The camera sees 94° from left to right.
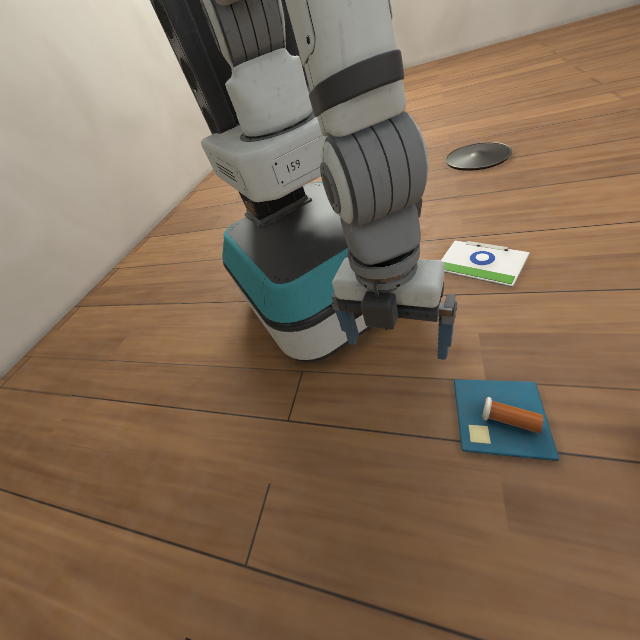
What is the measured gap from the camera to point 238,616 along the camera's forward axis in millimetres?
505

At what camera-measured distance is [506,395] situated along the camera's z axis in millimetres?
624

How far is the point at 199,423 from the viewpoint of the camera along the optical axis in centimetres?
78.5

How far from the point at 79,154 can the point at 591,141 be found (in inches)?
89.78

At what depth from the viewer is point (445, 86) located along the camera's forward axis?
2.227 m

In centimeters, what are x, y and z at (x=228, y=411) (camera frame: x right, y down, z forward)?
(-24.3, 24.3, 78.7)

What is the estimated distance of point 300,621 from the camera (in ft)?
1.578

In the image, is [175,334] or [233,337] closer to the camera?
[233,337]

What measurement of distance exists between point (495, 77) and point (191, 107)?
2152mm

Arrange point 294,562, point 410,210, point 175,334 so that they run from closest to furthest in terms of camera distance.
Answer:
point 410,210 → point 294,562 → point 175,334

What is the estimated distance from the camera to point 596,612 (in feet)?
1.347

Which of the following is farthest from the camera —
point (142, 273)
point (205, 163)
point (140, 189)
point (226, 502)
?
point (205, 163)

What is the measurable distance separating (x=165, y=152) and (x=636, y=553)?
8.250 ft

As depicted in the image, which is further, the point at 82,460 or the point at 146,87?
the point at 146,87

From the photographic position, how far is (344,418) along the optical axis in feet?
2.268

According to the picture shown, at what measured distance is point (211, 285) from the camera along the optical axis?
121.9 centimetres

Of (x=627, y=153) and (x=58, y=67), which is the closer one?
(x=627, y=153)

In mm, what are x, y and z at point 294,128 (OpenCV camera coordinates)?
(-46, -347, 537)

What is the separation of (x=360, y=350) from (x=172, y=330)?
707 mm

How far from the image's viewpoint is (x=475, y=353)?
0.716 metres

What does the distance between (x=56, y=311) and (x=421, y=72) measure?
3354mm

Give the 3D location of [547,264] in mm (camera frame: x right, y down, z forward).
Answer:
(646, -158, 842)

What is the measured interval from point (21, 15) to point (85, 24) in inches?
12.37
